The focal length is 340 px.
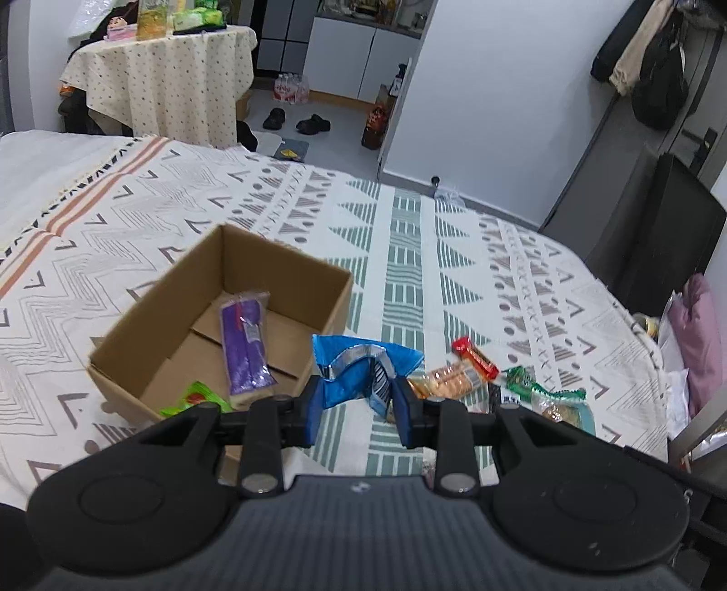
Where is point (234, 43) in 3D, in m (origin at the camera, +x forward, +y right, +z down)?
(0.676, -0.341, -0.710)

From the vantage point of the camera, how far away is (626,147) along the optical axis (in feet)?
3.24

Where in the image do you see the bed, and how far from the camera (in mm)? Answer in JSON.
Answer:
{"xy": [409, 237], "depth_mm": 568}

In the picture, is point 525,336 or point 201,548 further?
point 525,336

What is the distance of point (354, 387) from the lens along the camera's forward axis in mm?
145

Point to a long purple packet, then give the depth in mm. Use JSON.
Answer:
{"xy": [246, 346], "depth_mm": 304}

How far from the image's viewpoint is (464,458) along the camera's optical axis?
0.223 feet

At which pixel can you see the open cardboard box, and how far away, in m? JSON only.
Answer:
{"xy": [213, 319], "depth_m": 0.353}

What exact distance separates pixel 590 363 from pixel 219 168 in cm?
76.5

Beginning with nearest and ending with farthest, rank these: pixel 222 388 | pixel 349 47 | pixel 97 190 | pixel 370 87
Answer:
pixel 222 388 → pixel 97 190 → pixel 349 47 → pixel 370 87

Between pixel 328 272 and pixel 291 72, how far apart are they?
10.565ft

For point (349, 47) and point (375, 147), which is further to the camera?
point (349, 47)

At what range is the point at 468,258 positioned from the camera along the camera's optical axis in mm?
562

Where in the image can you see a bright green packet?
[196,399]

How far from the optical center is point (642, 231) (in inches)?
22.56

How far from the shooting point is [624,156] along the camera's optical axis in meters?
1.00

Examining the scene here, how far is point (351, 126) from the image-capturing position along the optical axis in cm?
209.8

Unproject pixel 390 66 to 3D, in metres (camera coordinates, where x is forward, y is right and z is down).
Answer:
(2.128, 0.249, -1.816)

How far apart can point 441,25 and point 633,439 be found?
1.52 m

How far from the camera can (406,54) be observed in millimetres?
2041

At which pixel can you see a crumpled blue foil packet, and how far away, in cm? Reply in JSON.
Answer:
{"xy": [359, 371], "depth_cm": 14.7}

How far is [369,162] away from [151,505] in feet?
6.29
